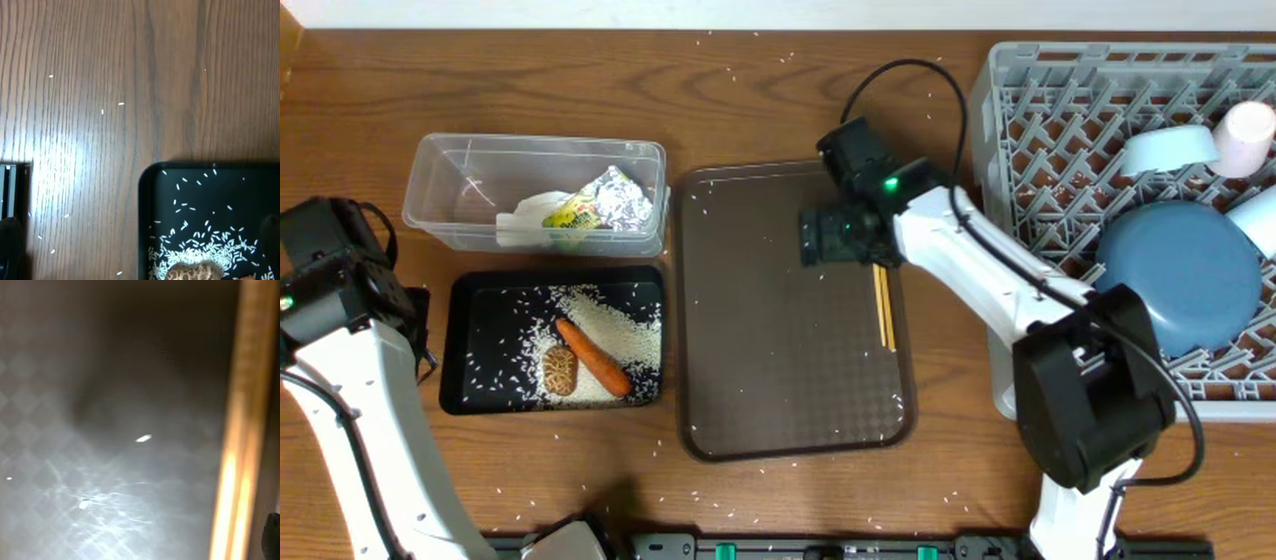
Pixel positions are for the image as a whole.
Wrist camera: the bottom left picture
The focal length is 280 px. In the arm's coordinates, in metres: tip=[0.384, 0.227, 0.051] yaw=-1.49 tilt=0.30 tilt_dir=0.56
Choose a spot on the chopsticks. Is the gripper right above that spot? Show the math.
Chopsticks: pixel (243, 455)
Going straight down, the gripper lands at: (137, 482)
Gap right in the picture ≈ 0.053 m
Gap up in the picture ≈ 0.018 m
Picture right, in the arm's axes = (cos(yaw), sin(yaw)) = (cos(-1.49), sin(-1.49)) = (0.081, -0.997)
Picture up, in the arm's axes = (-sin(yaw), cos(yaw)) = (0.997, 0.081)
Move = gap right × picture right + gap up × picture up = 0.053 × (0.081, -0.997) + 0.018 × (0.997, 0.081) = (0.022, -0.051) m
Goal = tip + move = (0.384, 0.227) + (0.022, -0.051) = (0.406, 0.176) m
Distance to move = √(0.022² + (-0.051)²) = 0.056 m
Lined up (within 0.02 m)? 0.056 ≥ 0.02, so no
